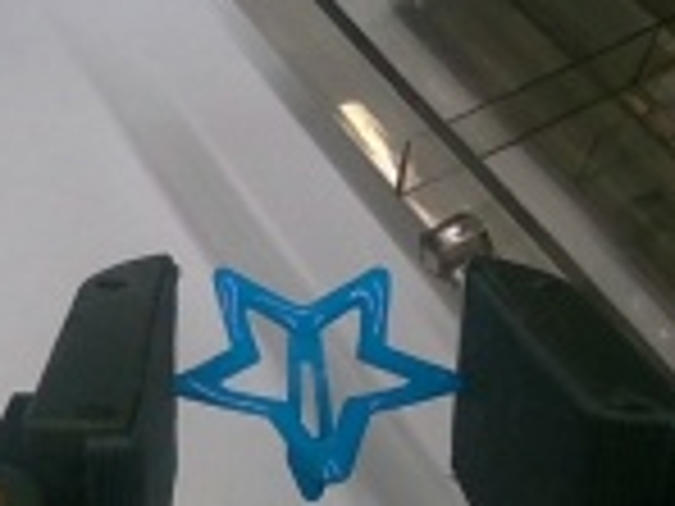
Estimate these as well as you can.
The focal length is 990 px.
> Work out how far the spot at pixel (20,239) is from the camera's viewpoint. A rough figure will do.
The depth is 23cm.
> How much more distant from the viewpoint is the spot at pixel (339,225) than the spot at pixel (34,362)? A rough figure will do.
It's 4cm farther away.
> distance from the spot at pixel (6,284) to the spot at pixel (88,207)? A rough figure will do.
Close to 3cm.
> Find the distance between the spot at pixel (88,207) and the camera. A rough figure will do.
Roughly 24cm from the viewpoint.
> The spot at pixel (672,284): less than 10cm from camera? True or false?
False.
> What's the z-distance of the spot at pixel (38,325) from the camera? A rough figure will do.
Looks like 22cm.
